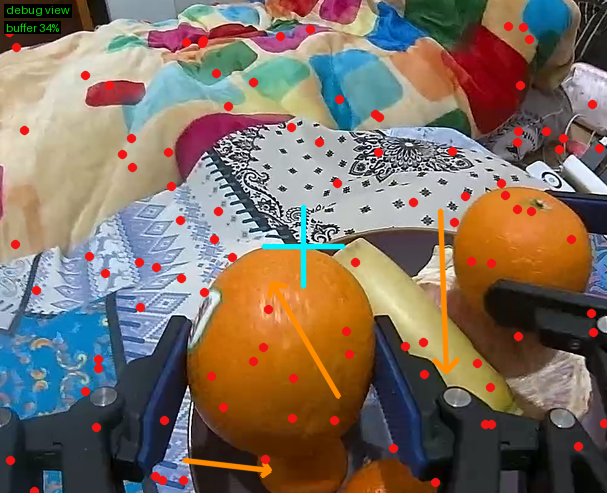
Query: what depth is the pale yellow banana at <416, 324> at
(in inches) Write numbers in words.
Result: six inches
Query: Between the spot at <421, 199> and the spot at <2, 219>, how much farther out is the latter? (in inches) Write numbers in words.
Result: three inches
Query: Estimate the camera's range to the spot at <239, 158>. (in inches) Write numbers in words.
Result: twelve inches
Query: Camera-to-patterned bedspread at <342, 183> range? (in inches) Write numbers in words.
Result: twelve inches
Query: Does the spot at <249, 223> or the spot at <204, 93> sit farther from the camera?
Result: the spot at <204, 93>
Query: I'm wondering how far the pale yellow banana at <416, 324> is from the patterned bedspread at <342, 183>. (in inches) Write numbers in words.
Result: seven inches
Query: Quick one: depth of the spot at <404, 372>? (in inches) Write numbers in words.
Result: three inches
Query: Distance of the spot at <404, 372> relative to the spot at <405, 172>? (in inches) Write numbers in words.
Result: eight inches
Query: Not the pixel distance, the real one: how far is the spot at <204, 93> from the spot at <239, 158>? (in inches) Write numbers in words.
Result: five inches
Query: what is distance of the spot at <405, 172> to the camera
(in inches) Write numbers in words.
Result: ten inches
